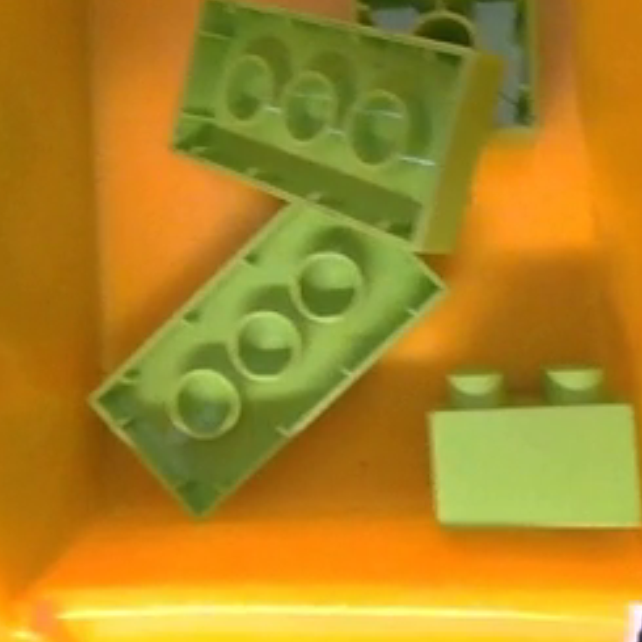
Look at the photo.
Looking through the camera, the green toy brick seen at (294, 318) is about 19.4 centimeters away.
